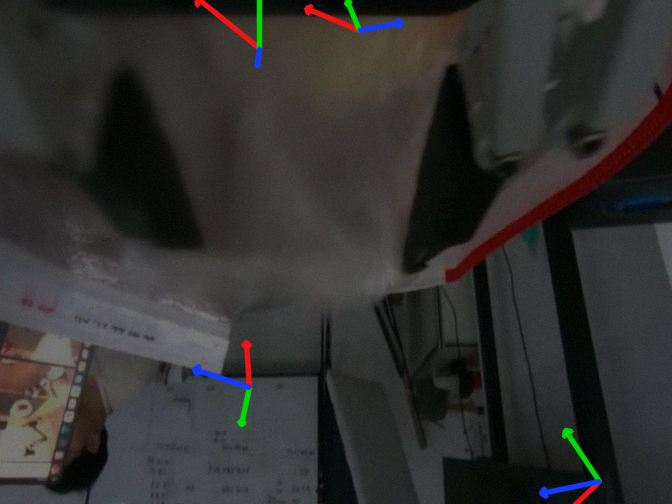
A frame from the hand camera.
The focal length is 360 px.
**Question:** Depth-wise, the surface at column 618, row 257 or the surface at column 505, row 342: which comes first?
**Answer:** the surface at column 618, row 257

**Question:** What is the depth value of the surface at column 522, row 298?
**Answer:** about 1.192 m

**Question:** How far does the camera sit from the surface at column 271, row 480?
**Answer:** about 2.532 m

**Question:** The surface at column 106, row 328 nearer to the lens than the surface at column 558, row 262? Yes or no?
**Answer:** yes

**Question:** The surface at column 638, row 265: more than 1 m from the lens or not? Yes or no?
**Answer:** no

